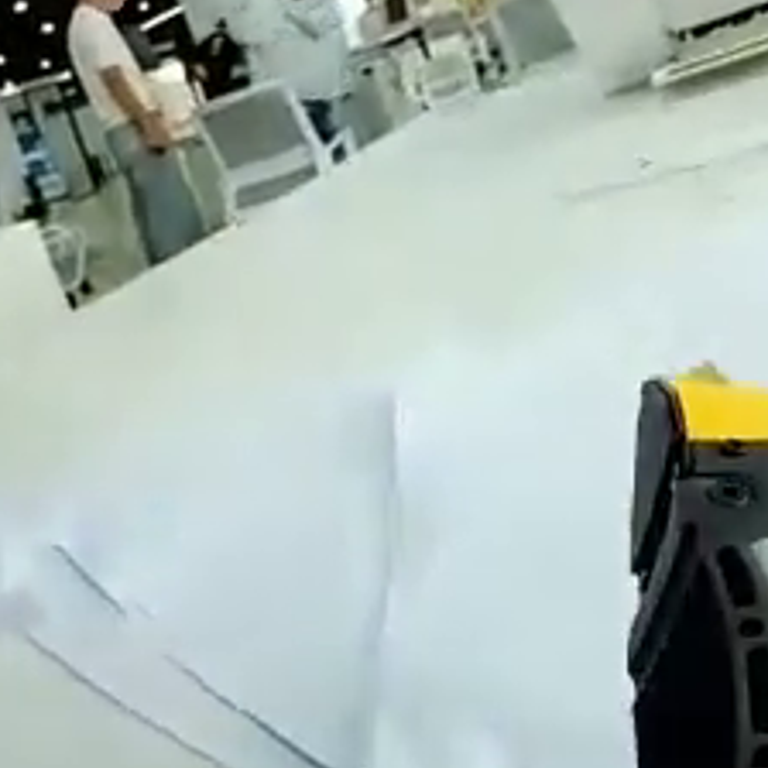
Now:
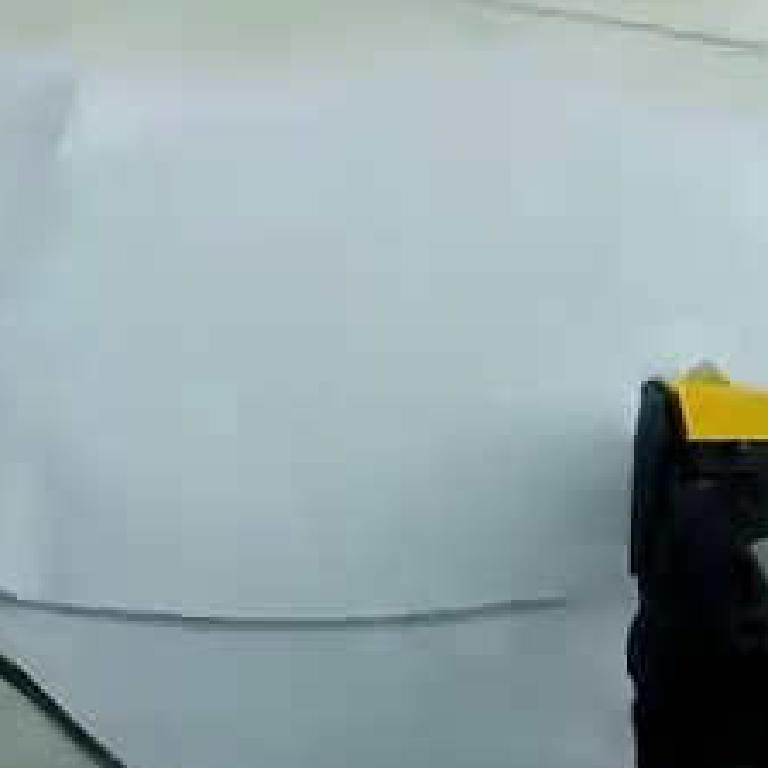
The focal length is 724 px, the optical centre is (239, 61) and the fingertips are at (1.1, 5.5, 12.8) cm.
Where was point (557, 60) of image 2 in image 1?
out of view
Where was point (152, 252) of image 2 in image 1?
[515, 523]
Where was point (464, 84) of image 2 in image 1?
[718, 268]
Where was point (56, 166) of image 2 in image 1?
[401, 467]
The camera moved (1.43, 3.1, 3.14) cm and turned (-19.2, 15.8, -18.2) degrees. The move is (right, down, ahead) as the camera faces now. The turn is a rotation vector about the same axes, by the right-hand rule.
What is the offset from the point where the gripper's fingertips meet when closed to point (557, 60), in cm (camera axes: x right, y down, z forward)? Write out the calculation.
In image 1: out of view, so can't triangulate
Estimated depth ≈ 31.0 cm
Right of the camera ≈ 14.6 cm
Down from the camera ≈ -0.1 cm
From the fingertips = (right, down, depth) - fingertips = (14.6, -0.1, 31.0) - (1.1, 5.5, 12.8) = (13.5, -5.6, 18.2) cm
Is that point where the fingertips would close? no
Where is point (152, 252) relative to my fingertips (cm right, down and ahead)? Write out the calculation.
In image 1: (515, 523)
Lens distortion: too large to triangulate
Estimated depth ≈ 17.2 cm
Right of the camera ≈ -2.1 cm
Down from the camera ≈ 4.7 cm
From the fingertips = (right, down, depth) - fingertips = (-2.1, 4.7, 17.2) - (1.1, 5.5, 12.8) = (-3.2, -0.8, 4.4) cm
Is that point where the fingertips would close? no
